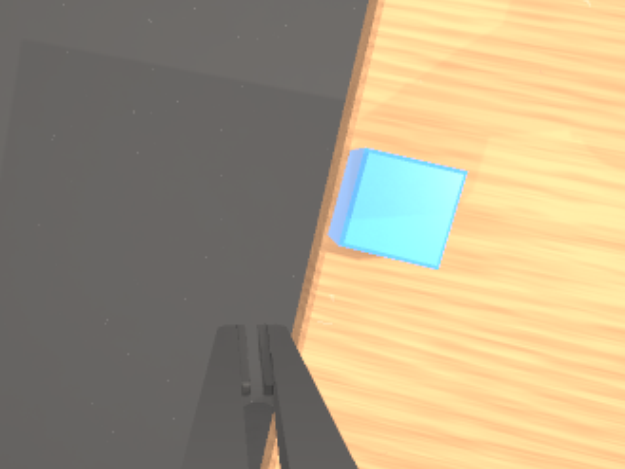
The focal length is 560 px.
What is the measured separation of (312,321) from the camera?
20.5 centimetres

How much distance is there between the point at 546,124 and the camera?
0.204 meters

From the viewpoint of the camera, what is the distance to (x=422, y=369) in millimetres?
211

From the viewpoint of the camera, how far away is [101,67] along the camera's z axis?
3.067 ft

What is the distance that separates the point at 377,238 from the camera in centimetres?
17.3

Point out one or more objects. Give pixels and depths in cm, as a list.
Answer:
- block (396, 207): 17.2 cm

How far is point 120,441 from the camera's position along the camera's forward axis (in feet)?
3.348

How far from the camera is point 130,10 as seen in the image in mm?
928
